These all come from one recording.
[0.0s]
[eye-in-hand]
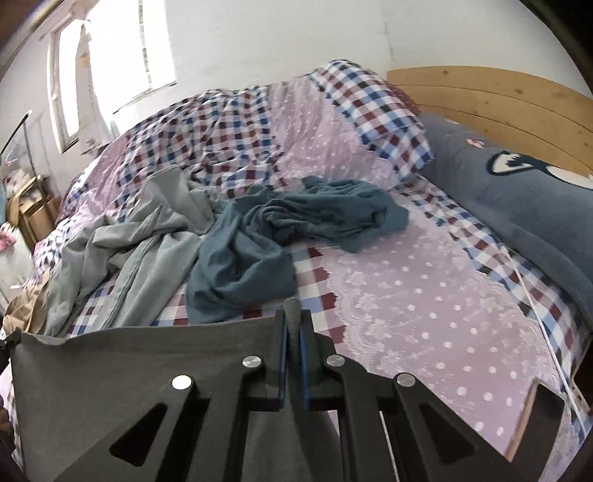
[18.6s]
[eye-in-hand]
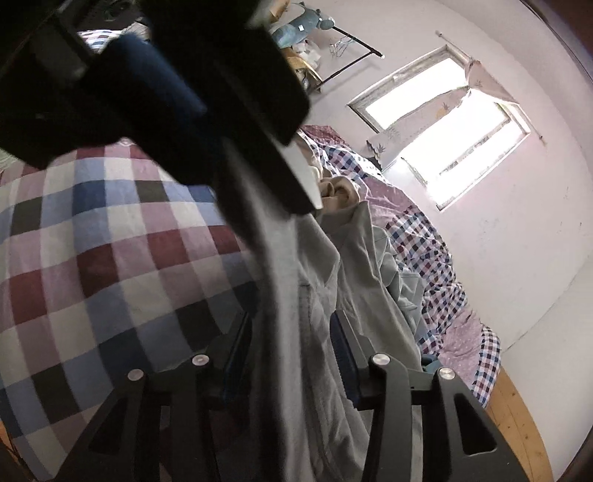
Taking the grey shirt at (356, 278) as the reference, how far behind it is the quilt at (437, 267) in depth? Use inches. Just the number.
23.8
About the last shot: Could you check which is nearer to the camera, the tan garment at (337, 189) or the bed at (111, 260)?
bed
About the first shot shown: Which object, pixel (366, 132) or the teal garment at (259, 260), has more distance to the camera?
pixel (366, 132)
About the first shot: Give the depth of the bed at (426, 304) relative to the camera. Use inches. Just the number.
9.4
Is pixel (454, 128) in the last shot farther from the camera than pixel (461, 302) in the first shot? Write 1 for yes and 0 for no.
1
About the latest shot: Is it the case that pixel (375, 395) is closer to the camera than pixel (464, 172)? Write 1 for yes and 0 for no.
1
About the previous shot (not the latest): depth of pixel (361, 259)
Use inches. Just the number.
12.5
